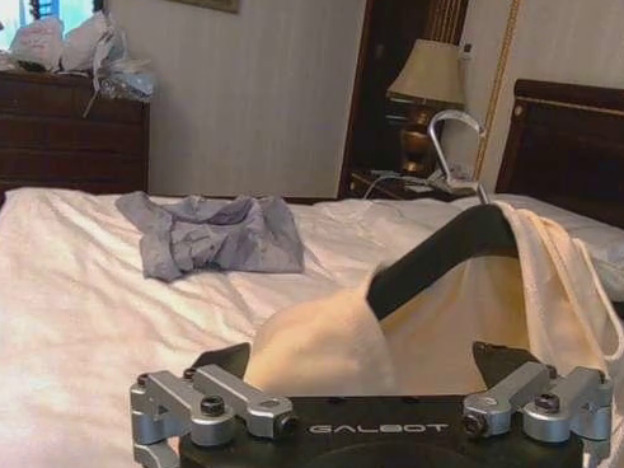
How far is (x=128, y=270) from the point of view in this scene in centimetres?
114.6

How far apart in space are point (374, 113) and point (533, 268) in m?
3.689

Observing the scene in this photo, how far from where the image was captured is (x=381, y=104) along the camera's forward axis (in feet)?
12.644

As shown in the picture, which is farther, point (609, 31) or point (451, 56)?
point (451, 56)

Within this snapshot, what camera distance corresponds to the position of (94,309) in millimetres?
958

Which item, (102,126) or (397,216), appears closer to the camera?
(397,216)

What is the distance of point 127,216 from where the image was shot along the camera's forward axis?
4.879 feet

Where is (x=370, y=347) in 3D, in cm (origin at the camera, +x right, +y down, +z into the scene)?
(2.9, 5.7, 24.9)

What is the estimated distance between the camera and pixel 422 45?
2652 millimetres

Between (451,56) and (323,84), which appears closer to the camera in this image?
(451,56)

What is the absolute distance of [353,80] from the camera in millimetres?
3951

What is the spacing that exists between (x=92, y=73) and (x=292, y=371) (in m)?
3.003

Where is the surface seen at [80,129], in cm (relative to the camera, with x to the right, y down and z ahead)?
(-129.1, -58.6, 284.9)

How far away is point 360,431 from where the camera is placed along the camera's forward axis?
13.5 cm

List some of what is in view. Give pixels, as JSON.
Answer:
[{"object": "metal hook", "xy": [439, 153]}]

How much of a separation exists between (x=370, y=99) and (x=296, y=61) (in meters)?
0.629

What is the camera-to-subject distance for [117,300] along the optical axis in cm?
101.1

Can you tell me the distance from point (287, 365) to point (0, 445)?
1.869 ft
